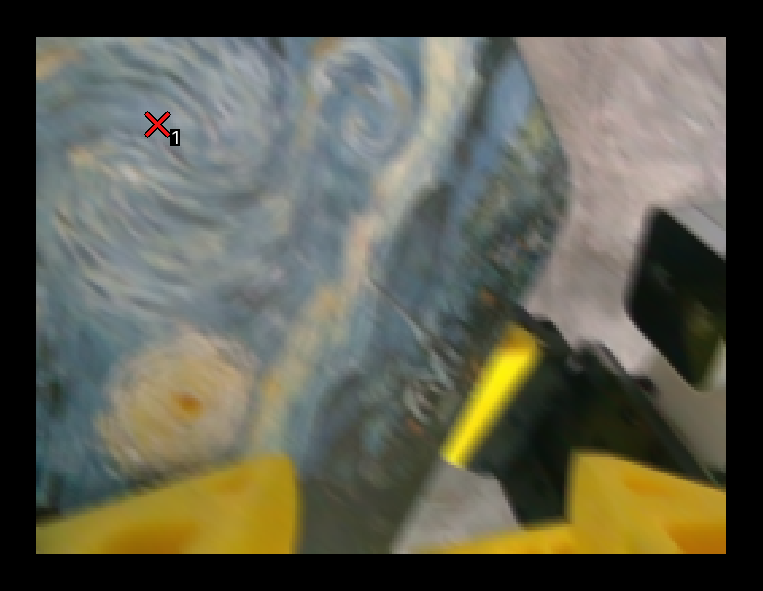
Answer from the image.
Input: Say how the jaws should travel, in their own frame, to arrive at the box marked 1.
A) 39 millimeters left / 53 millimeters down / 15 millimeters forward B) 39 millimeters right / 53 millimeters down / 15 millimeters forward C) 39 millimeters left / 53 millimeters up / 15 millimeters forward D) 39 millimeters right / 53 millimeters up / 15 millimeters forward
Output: C)
